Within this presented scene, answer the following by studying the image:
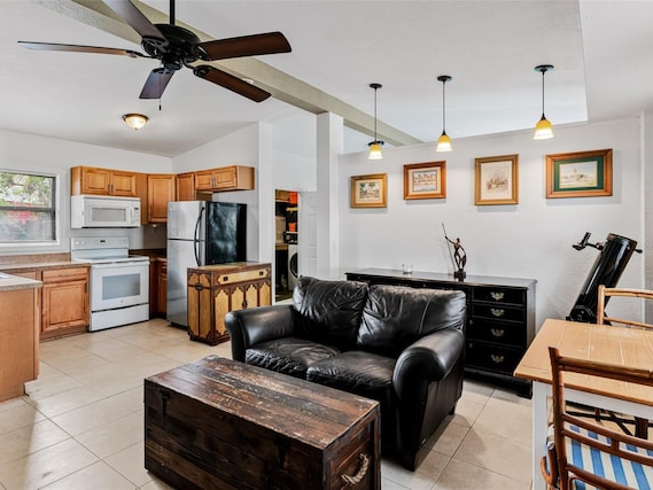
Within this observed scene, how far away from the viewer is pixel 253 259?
17.7 ft

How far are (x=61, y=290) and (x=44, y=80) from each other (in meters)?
2.46

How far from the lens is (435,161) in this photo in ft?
13.4

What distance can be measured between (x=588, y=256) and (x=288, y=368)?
274 centimetres

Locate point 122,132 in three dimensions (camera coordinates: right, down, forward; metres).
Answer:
(-2.69, -1.48, 4.97)

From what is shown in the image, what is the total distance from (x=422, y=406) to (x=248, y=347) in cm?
138

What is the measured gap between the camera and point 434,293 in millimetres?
2849

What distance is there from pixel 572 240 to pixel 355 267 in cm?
224

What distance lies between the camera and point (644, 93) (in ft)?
8.57

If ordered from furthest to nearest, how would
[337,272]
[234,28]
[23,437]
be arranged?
[337,272] > [234,28] > [23,437]

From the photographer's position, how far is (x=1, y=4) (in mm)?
2440

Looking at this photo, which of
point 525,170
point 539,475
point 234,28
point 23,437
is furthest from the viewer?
point 525,170

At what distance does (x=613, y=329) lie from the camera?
2140 mm

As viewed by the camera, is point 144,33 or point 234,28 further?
point 234,28

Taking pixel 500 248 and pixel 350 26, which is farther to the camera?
pixel 500 248

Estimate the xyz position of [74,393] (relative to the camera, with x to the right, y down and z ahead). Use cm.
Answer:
(-208, 122, 310)

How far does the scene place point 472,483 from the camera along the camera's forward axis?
6.72 ft

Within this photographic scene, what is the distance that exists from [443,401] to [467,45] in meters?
2.65

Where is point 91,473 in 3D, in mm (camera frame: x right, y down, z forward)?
(-1310, 1270, 2101)

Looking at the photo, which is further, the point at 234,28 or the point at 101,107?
the point at 101,107

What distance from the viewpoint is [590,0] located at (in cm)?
156

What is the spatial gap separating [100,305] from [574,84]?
594cm

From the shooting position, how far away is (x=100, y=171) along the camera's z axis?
5.16m
